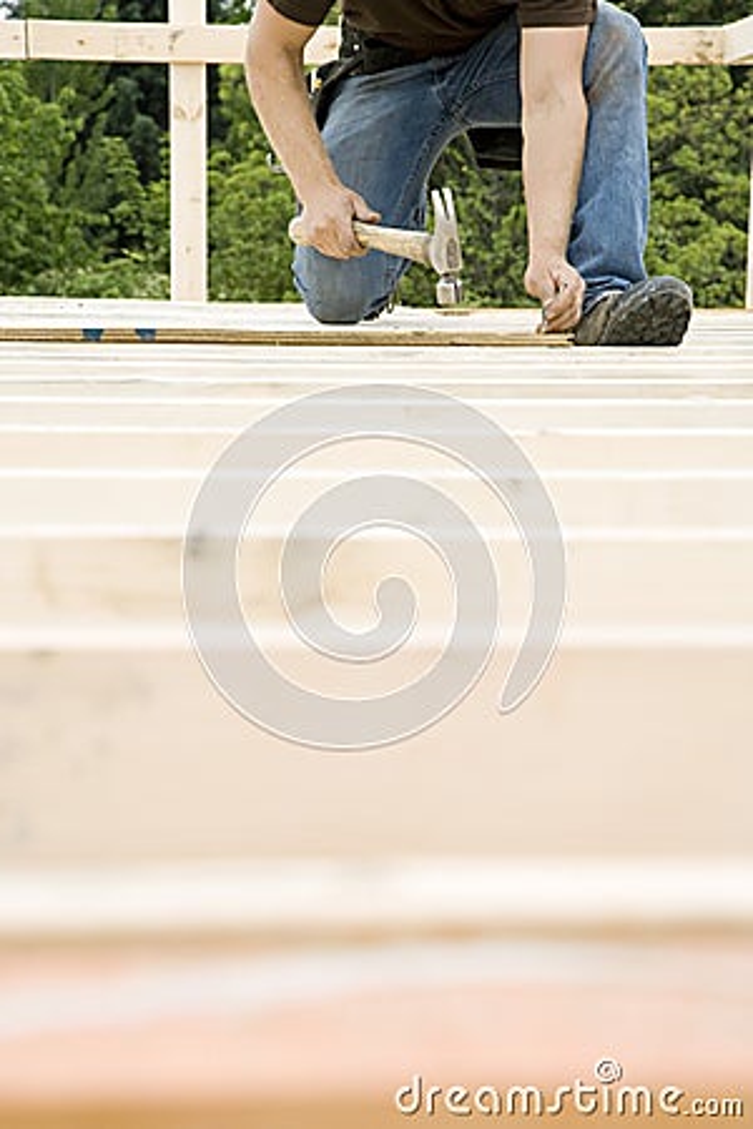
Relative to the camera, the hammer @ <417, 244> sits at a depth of 4.9 m.
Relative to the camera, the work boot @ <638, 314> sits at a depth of 4.8 m.
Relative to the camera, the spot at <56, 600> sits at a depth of 2.7 m.
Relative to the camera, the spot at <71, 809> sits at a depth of 2.4 m.
